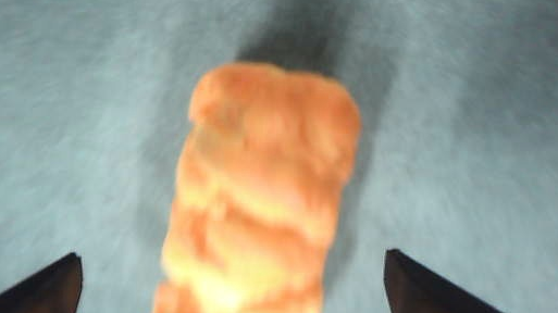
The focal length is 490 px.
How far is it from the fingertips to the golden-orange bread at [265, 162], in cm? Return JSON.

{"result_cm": 3.1}

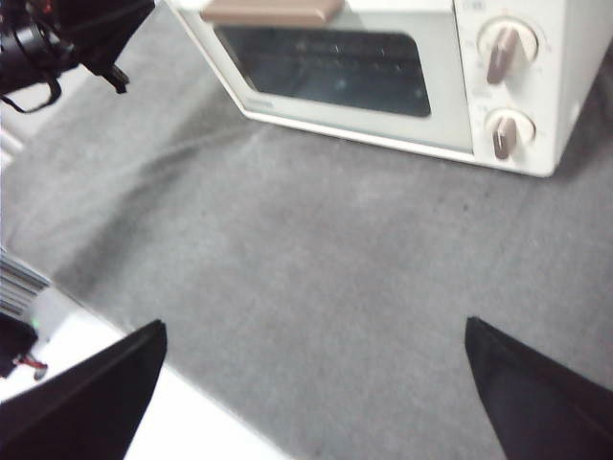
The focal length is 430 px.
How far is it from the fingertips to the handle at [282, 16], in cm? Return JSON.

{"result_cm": 26.6}

